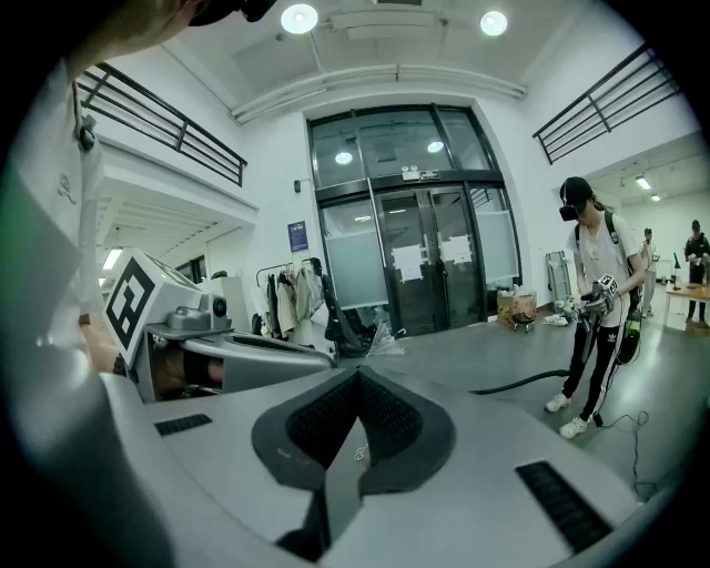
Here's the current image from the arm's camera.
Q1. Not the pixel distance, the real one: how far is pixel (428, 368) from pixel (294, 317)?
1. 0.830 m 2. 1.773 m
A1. 2.

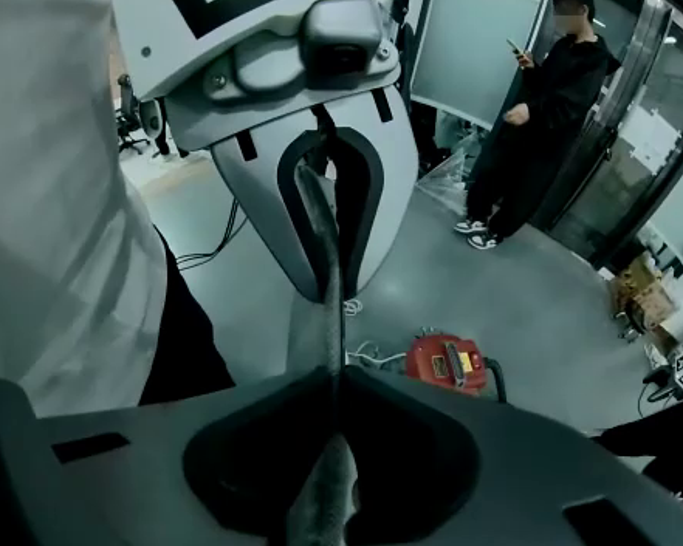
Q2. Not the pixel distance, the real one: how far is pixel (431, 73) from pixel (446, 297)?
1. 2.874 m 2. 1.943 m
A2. 2.

